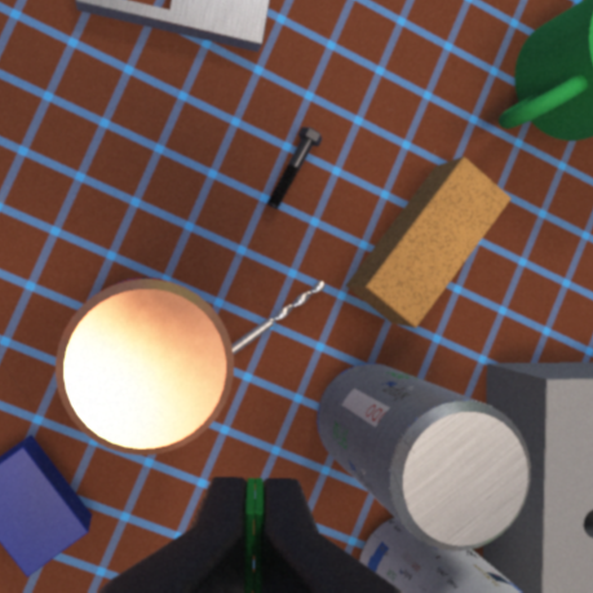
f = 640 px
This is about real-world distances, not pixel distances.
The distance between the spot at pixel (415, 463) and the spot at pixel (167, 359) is 4.5 inches.
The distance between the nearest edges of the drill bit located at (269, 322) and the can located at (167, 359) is 0.4 inches.
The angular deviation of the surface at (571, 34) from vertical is 0 degrees.
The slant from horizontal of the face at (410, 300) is 0 degrees.
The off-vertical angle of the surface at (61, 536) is 90 degrees.
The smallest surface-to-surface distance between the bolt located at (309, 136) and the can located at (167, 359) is 2.8 inches.
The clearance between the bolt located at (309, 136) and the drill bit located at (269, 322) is 2.0 inches.
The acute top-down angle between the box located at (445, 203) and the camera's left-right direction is 52 degrees.
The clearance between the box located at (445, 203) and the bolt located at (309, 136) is 2.4 inches.
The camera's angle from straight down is 14 degrees.
